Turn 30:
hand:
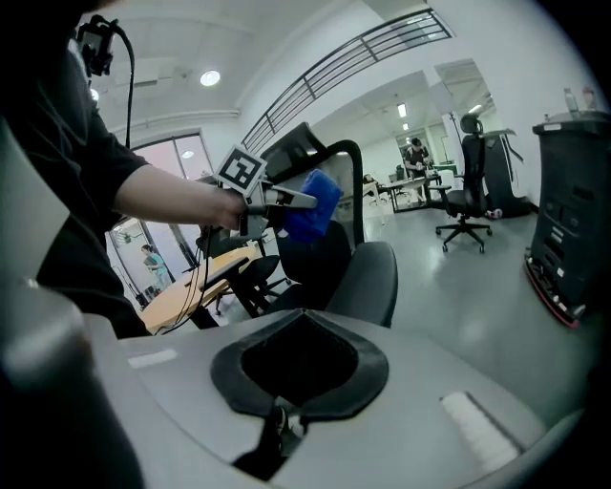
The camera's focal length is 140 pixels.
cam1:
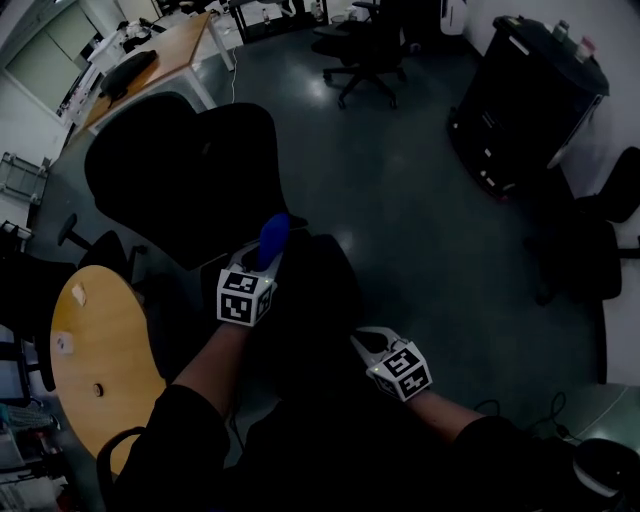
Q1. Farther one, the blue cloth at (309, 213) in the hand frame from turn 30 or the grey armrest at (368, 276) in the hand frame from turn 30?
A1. blue cloth

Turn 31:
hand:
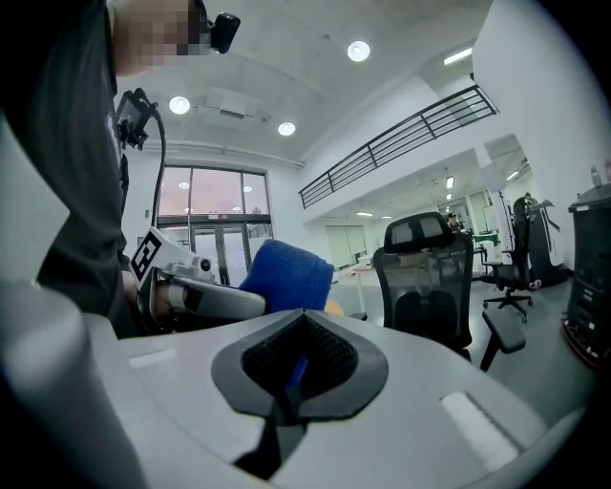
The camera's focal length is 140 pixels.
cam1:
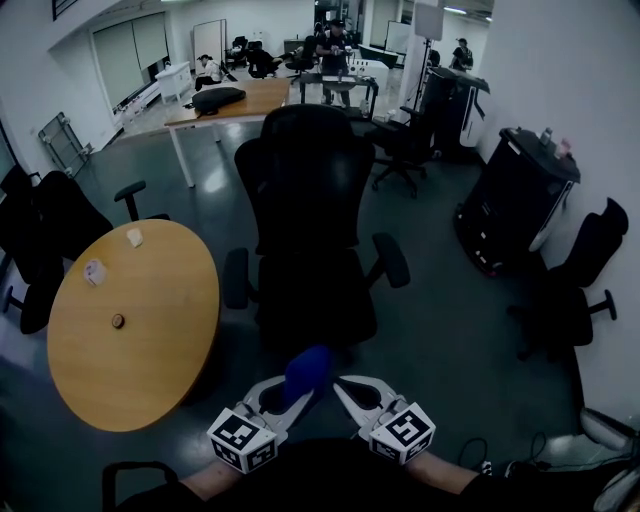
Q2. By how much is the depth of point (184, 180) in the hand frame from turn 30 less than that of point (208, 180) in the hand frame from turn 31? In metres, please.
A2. 3.886

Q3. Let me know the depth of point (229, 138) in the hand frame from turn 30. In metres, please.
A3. 3.959

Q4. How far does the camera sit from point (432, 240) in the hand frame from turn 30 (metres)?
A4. 1.361

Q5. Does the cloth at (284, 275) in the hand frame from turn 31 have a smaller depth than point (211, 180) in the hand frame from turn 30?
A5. yes

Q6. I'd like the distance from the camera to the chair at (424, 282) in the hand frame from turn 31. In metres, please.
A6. 0.578

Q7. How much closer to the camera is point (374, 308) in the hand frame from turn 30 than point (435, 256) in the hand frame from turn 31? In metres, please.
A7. 0.419

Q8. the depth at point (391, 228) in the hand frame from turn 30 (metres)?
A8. 2.094

